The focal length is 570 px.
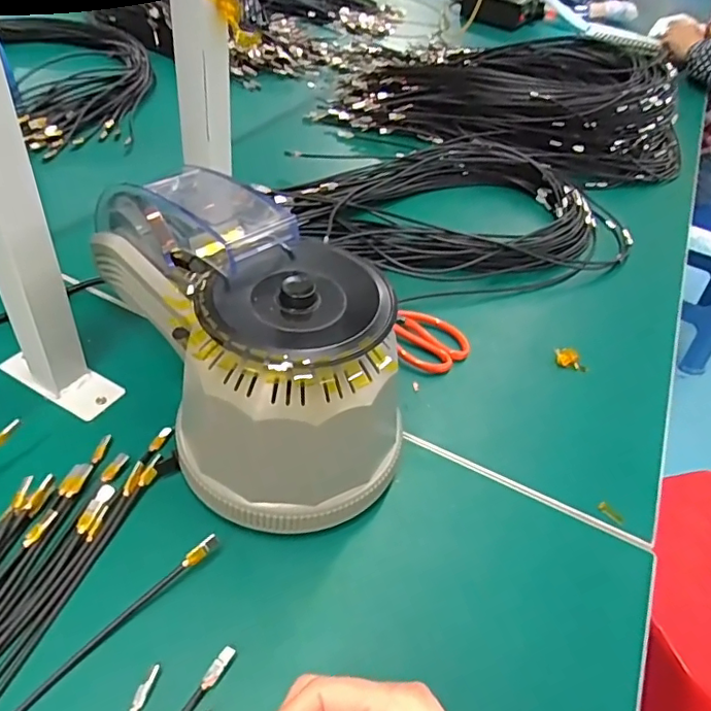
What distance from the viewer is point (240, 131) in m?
0.861

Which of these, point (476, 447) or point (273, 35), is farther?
point (273, 35)

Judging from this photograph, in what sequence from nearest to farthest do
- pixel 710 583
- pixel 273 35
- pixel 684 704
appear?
pixel 684 704 < pixel 710 583 < pixel 273 35

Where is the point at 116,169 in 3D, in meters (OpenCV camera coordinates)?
(-0.304, -0.237, 0.731)

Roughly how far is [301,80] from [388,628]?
3.138ft

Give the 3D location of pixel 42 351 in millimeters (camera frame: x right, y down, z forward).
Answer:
(-226, -3, 414)

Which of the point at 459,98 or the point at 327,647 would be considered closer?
the point at 327,647

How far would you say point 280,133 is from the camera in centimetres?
87.9

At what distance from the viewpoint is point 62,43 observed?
0.988m

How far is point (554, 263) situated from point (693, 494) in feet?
1.349

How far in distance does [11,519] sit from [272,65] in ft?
3.102

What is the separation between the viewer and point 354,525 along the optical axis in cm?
39.5

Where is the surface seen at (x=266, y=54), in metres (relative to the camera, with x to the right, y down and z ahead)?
(-0.163, -0.551, 1.048)

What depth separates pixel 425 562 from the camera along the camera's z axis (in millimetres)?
384

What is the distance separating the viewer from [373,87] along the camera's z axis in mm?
945

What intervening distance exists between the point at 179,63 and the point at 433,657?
0.464m

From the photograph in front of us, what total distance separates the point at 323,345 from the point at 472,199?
0.556 m

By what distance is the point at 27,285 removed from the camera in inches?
14.80

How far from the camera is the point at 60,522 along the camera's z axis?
1.202 feet

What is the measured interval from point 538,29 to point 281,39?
3.358 feet

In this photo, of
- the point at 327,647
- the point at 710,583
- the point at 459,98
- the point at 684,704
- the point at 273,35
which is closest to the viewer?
the point at 327,647

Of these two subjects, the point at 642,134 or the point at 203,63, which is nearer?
the point at 203,63

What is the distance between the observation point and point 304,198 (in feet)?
2.230
